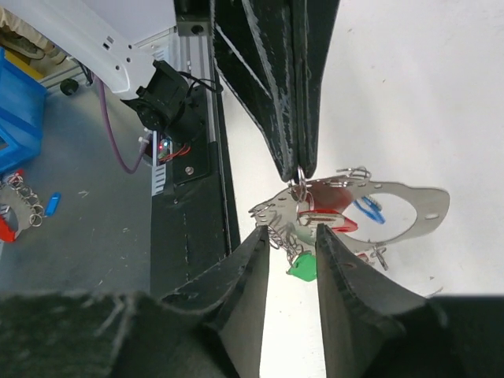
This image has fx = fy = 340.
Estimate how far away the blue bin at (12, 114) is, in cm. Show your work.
Actual size ≈ 26.7 cm
Edge pixels: (3, 49), (3, 172)
Size in the image = 172 - 49 = 123 px
Depth = focal length · actual size / size in the image = 340 · 26.7 / 123 = 73.8 cm
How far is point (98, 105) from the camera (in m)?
0.726
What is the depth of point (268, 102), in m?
0.152
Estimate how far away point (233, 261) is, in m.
0.101
